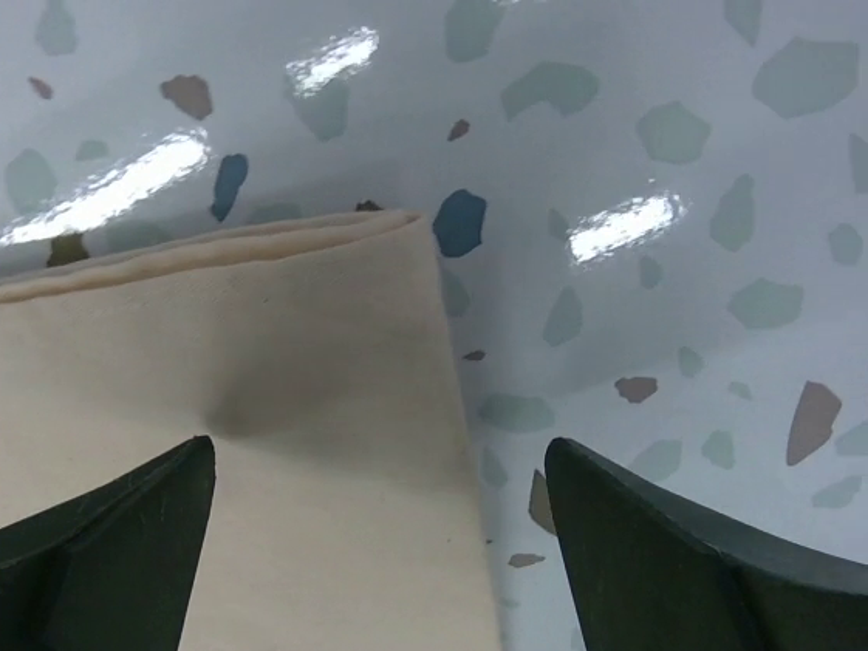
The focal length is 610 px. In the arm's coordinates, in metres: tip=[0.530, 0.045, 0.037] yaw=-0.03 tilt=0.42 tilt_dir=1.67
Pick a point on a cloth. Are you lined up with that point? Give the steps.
Cloth: pixel (288, 340)
Where the gripper would land: (384, 412)
Error right in the picture: about -0.025 m
Error up in the picture: about 0.021 m
Picture right, in the arm's axes = (cos(yaw), sin(yaw)) = (cos(-0.03), sin(-0.03)) = (1.000, -0.030)
Picture up, in the arm's axes = (-sin(yaw), cos(yaw)) = (0.030, 1.000)
Move = error right * picture right + error up * picture up = -0.025 * (1.000, -0.030) + 0.021 * (0.030, 1.000) = (-0.024, 0.022) m
Target = tip + move = (0.530, 0.045) + (-0.024, 0.022) = (0.506, 0.067) m
Distance to move = sqrt((-0.024)^2 + 0.022^2) = 0.033 m
Lined up (within 0.02 m)? 0.033 >= 0.02, so no
